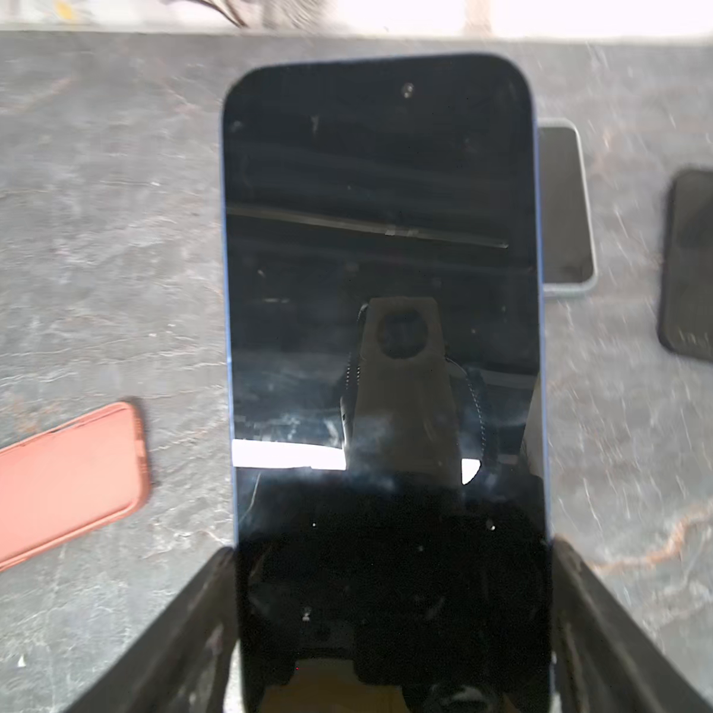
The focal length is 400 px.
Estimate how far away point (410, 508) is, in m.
0.09
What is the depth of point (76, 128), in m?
0.41
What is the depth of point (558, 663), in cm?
8.6
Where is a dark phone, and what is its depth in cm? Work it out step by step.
Position in the image: (385, 290)
Endpoints: (231, 391), (541, 382)
Size in pixels = sqrt((541 - 231)**2 + (391 - 382)**2) = 310 px
True size ~ 6.9 cm
Distance = focal length * true size / size in pixels = 400 * 6.9 / 310 = 8.9 cm
